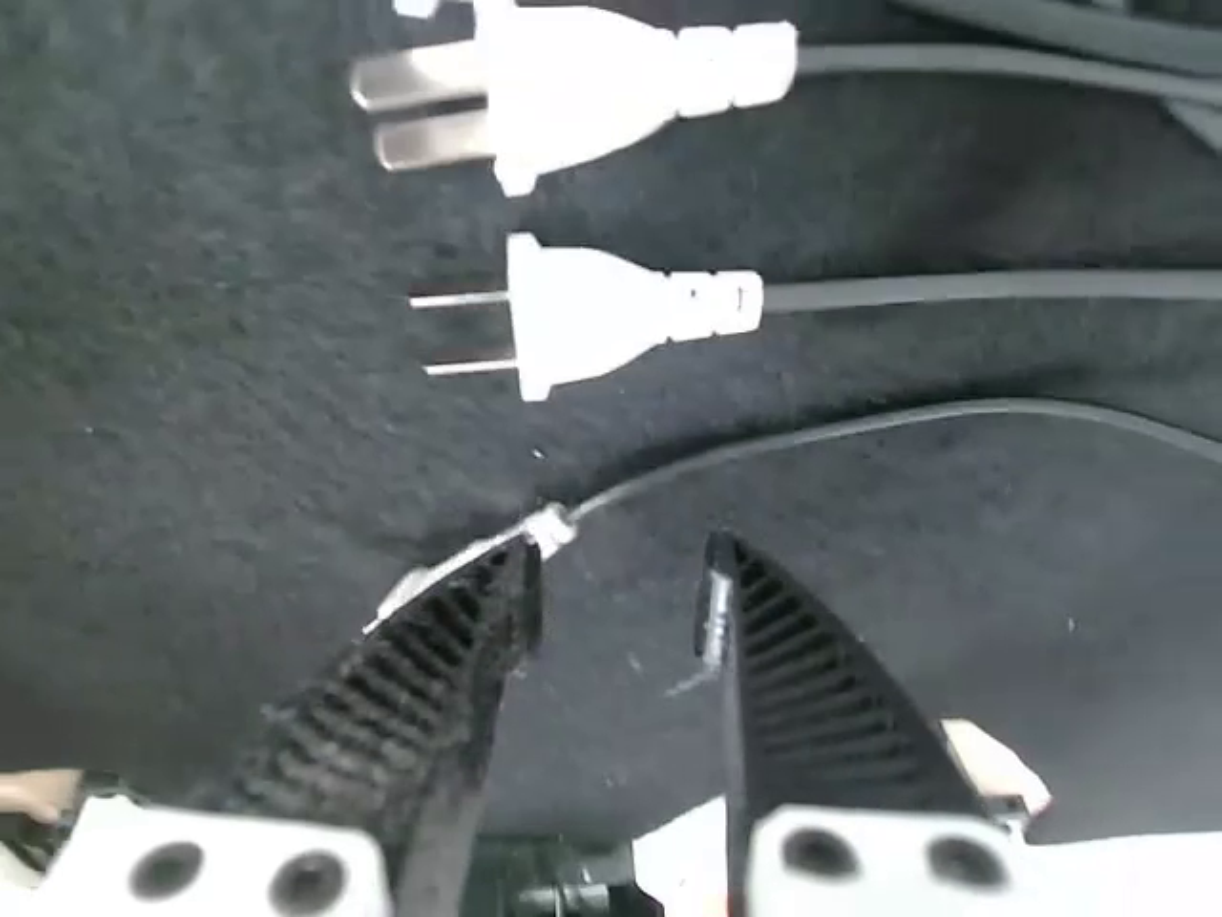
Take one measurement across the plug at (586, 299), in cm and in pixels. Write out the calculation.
Physical span: about 2.1 cm
Endpoints: (573, 381), (595, 251)
Apparent span = sqrt((595 - 573)^2 + (381 - 251)^2) = 132 px
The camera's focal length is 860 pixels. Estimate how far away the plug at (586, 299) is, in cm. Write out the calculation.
Depth = focal length * physical span / apparent span = 860 * 2.1 / 132 = 13.7 cm
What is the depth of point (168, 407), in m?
0.14
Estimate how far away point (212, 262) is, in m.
0.12
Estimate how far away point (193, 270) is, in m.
0.12
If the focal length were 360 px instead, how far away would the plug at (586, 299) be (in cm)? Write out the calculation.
Depth = focal length * physical span / apparent span = 360 * 2.1 / 132 = 5.7 cm
